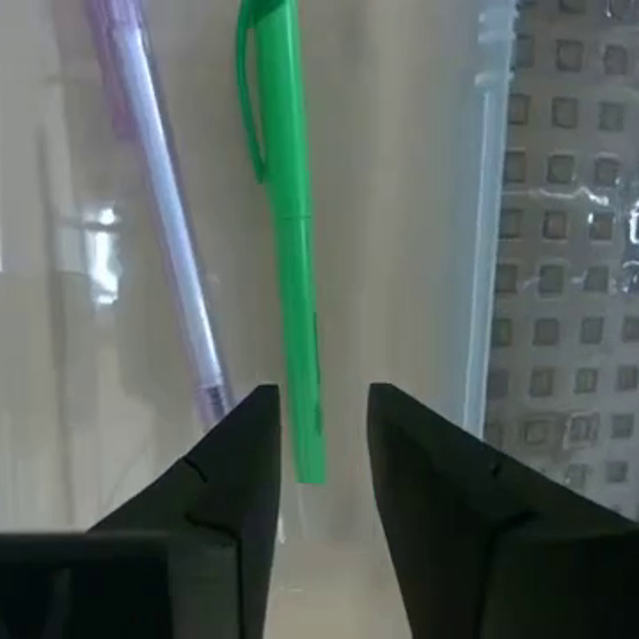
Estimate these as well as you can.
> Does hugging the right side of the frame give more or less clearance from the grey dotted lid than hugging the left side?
less
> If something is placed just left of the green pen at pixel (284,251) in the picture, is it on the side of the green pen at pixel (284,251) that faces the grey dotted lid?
no
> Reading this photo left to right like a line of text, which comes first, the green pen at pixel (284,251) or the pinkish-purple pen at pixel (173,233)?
the pinkish-purple pen
